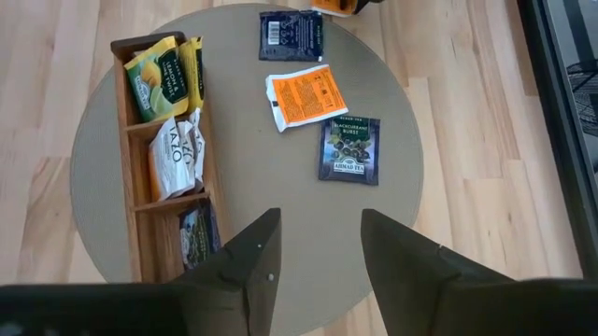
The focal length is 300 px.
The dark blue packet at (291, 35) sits 0.31 metres from the gripper's fingertips.
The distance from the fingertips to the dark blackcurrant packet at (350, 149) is 0.23 metres.
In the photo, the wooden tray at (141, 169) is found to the left of the gripper.
